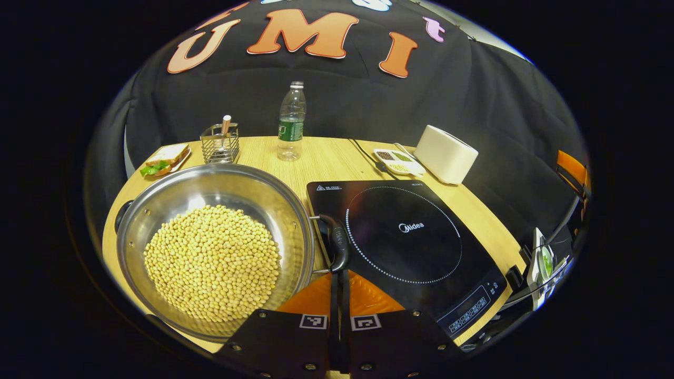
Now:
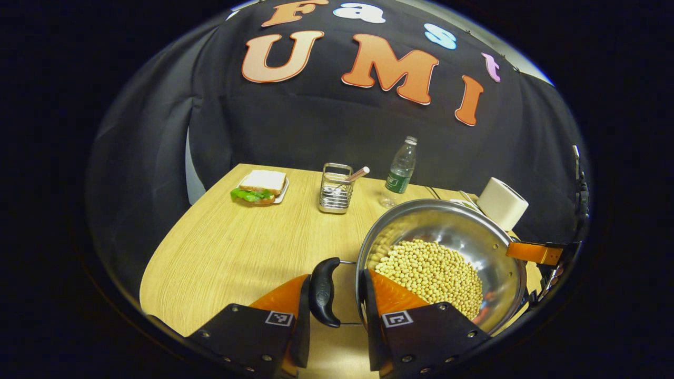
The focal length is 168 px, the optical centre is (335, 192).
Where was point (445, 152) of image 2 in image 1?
[370, 105]
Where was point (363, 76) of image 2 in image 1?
[269, 44]
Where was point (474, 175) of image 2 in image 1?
[413, 127]
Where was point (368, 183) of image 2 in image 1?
[274, 141]
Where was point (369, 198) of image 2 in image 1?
[269, 153]
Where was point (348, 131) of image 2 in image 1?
[256, 95]
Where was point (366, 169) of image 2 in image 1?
[230, 120]
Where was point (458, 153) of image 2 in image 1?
[388, 106]
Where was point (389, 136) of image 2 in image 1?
hidden
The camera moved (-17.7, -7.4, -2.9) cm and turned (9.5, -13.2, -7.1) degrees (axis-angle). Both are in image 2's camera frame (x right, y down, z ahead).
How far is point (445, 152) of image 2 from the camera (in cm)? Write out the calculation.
Match in image 1: (370, 105)
Lens distortion: too large to triangulate
Depth by eye ≈ 66.1 cm
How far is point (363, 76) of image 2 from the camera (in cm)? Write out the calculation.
Match in image 1: (269, 44)
Lens distortion: too large to triangulate
Depth by eye ≈ 48.0 cm
